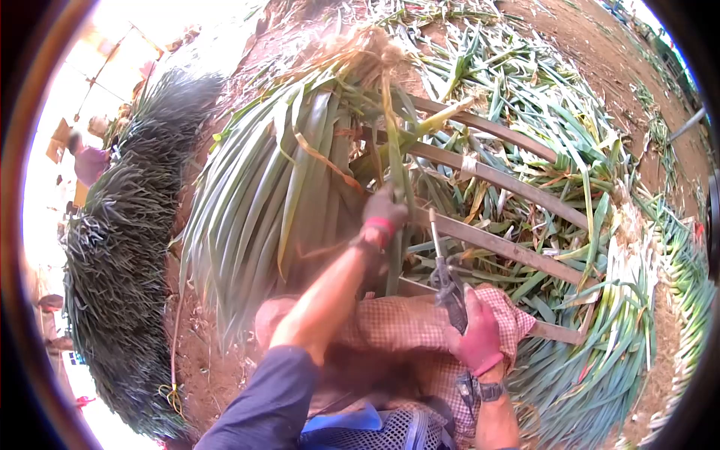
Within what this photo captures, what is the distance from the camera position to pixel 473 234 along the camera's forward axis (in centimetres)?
51.1

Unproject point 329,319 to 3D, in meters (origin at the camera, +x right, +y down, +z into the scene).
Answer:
(-0.063, 0.124, 0.291)

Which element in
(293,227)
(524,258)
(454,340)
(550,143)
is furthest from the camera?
(550,143)

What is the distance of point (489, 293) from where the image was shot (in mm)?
441

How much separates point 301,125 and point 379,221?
242mm

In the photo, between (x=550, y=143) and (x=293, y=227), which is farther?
(x=550, y=143)

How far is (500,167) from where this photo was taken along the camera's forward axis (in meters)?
0.76

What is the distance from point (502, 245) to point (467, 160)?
0.763ft

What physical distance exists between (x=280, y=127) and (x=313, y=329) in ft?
1.17

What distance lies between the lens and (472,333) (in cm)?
31.0

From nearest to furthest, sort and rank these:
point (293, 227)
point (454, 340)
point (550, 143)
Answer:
point (454, 340), point (293, 227), point (550, 143)

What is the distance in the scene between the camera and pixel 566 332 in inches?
16.91

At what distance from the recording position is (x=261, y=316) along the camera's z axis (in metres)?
0.34

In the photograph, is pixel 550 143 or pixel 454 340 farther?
pixel 550 143

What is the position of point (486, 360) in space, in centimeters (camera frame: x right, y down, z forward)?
(17.5, 20.9, 28.7)

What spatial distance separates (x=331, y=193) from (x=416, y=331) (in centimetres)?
31.0

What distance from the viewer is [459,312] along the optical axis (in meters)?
0.36

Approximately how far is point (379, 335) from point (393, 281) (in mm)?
141

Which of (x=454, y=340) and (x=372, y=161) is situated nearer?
(x=454, y=340)

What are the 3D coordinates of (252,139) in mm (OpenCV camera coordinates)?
(-251, -180, 394)

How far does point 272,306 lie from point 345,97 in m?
0.45

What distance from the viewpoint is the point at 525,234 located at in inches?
28.34

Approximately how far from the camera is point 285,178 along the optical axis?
39.5cm
